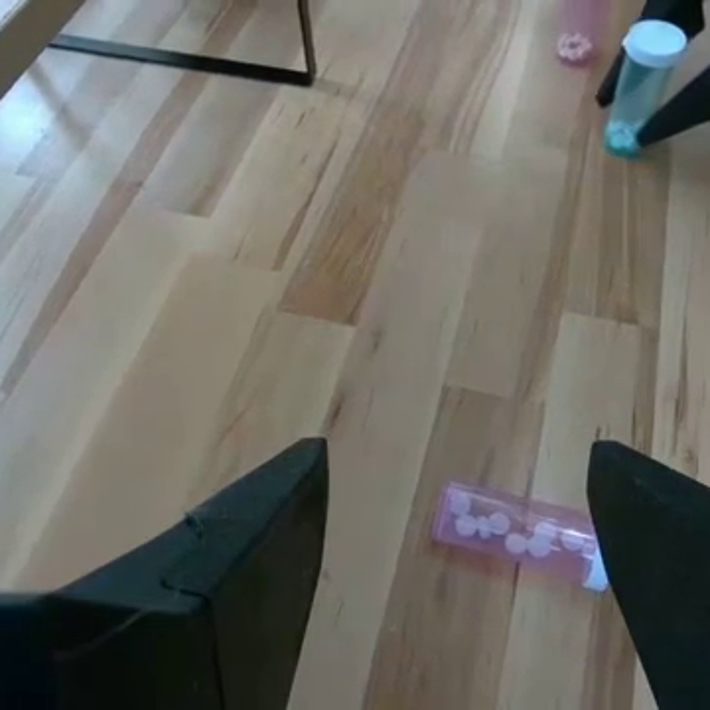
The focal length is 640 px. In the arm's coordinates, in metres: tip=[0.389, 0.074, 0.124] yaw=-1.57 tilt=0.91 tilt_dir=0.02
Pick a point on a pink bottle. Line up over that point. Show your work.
Pink bottle: at (517, 531)
Spot straight below the gripper: (451, 622)
Offset right in the picture ≈ 0.025 m
Offset up in the picture ≈ 0.031 m
Picture right, in the arm's axes = (cos(yaw), sin(yaw)) = (cos(-1.57), sin(-1.57)) = (0.001, -1.000)
Picture up, in the arm's axes = (-sin(yaw), cos(yaw)) = (1.000, 0.001)
Move = offset right × picture right + offset up × picture up = 0.025 × (0.001, -1.000) + 0.031 × (1.000, 0.001) = (0.031, -0.025) m
New position = tip + move = (0.389, 0.074) + (0.031, -0.025) = (0.420, 0.049) m
Length of the move = √(0.031² + (-0.025)²) = 0.040 m
Lined up already (within 0.02 m)? 0.040 ≥ 0.02, so no
